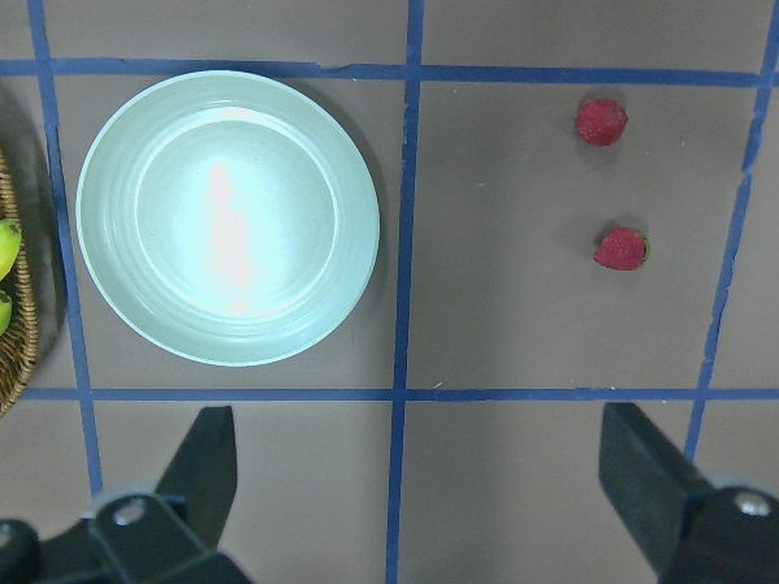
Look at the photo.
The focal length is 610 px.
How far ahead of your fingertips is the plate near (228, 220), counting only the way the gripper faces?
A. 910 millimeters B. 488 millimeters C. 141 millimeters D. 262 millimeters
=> D
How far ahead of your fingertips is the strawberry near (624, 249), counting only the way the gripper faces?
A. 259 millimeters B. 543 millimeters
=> A
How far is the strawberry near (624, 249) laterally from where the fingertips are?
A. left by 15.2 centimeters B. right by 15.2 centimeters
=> B
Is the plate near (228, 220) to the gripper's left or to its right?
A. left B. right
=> A
